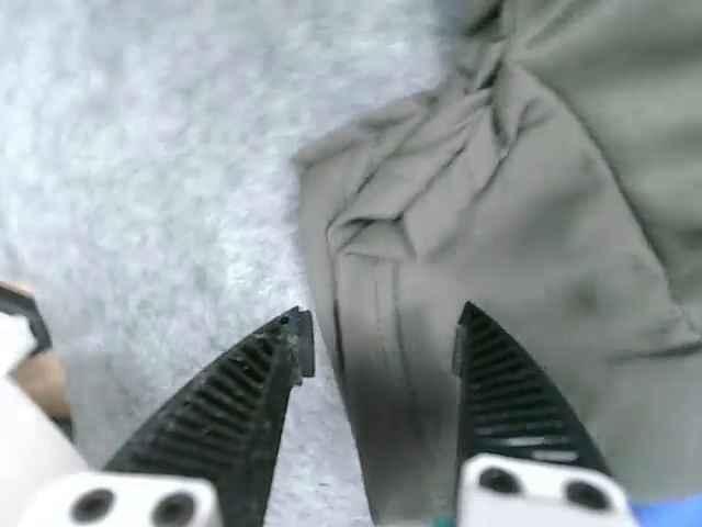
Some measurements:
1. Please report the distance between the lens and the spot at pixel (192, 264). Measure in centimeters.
15
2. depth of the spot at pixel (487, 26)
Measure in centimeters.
11
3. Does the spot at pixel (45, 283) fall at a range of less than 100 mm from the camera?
nope
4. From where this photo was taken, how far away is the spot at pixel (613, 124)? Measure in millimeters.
115
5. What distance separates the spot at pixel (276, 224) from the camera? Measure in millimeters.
138
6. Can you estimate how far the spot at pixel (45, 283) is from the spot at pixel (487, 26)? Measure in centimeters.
14
